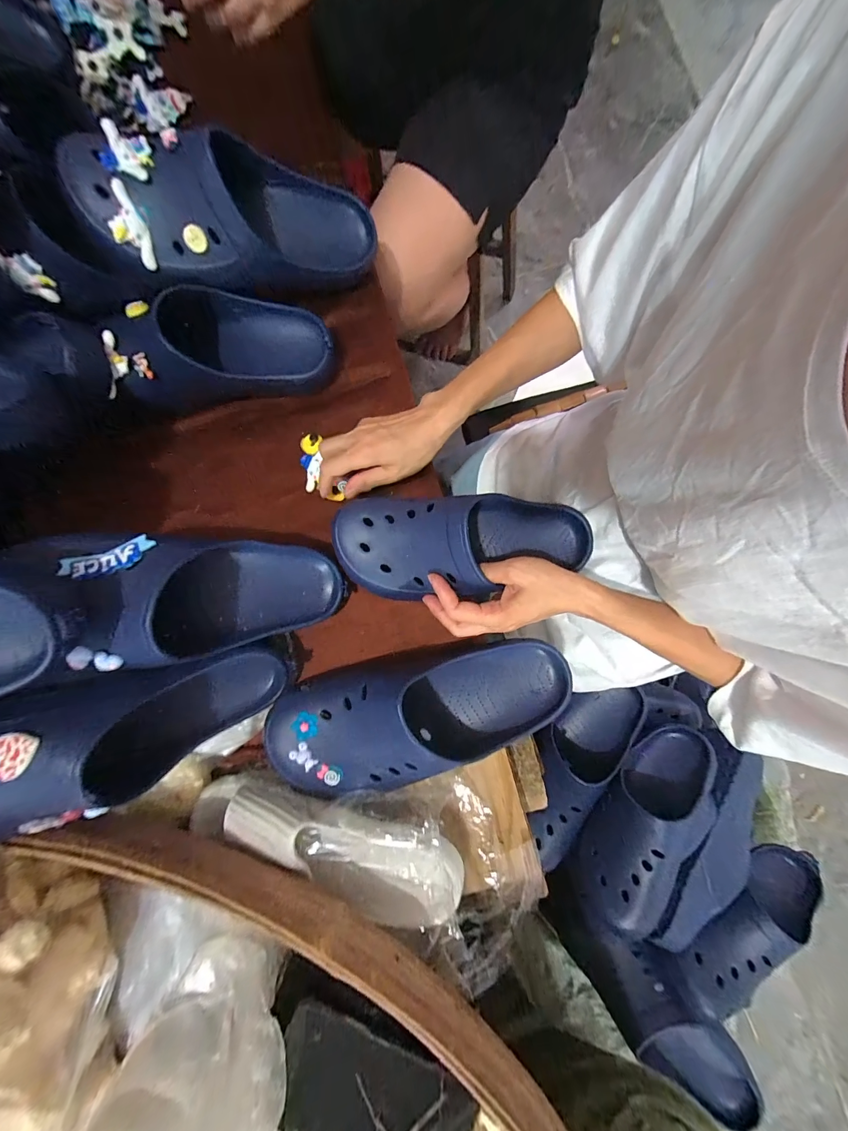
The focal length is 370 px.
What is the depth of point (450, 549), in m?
0.33
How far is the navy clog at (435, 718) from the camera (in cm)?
36.0
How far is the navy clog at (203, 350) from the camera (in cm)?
40.8
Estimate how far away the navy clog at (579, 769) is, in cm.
53.0
